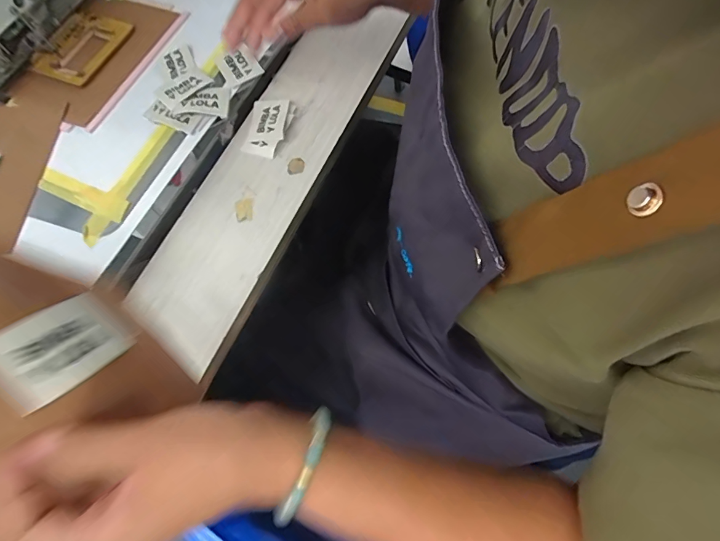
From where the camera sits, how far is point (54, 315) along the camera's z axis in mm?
219

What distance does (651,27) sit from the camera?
13.5cm

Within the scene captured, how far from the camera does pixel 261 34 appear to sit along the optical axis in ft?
1.237

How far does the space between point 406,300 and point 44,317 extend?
0.300m

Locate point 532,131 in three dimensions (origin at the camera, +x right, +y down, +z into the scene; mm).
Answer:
(74, -59, 176)

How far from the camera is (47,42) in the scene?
0.498 m

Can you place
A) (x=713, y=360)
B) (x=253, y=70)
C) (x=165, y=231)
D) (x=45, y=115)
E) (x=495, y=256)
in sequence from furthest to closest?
(x=45, y=115)
(x=253, y=70)
(x=165, y=231)
(x=495, y=256)
(x=713, y=360)

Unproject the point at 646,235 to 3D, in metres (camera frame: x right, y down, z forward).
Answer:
(0.088, -0.011, 0.126)

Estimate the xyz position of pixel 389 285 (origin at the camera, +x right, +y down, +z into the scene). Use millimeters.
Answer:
(32, 16, 440)

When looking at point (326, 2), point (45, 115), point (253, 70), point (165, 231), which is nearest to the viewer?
point (326, 2)

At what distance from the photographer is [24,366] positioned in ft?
0.651

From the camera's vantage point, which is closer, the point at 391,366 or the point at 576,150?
the point at 576,150

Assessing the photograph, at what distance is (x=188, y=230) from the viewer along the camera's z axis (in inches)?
16.27

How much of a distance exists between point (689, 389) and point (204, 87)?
0.478m

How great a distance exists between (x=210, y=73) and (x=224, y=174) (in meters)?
0.130

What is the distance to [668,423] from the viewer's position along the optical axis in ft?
0.463

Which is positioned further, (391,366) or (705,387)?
(391,366)

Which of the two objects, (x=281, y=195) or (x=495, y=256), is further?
(x=281, y=195)

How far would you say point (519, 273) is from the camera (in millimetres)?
175

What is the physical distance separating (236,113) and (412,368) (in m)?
0.331

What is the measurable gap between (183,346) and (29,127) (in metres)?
0.352

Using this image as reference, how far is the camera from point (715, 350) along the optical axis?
12.2 centimetres

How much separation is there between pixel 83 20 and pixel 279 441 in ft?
1.941
